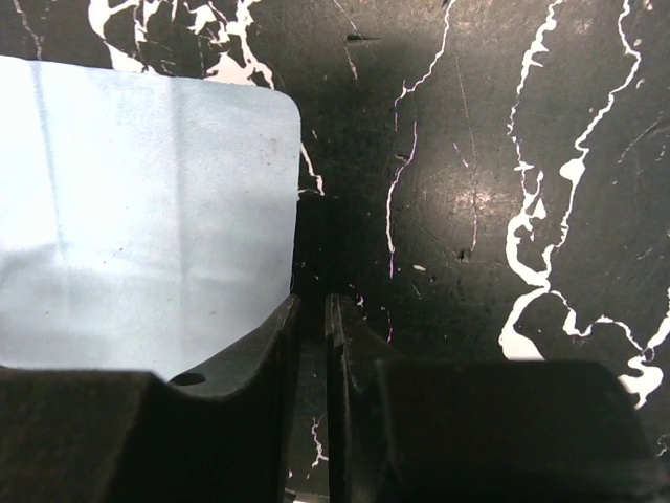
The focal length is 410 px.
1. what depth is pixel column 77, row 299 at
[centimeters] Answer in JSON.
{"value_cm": 17.0}
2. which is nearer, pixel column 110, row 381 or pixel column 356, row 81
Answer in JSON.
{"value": "pixel column 110, row 381"}
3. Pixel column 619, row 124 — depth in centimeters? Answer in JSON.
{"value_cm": 12.1}
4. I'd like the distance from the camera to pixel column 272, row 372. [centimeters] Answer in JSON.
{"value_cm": 8.5}
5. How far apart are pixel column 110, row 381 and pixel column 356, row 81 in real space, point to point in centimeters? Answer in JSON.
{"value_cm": 11.3}
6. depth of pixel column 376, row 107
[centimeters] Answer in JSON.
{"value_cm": 12.6}
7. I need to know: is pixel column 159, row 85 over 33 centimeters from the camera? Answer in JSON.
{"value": false}
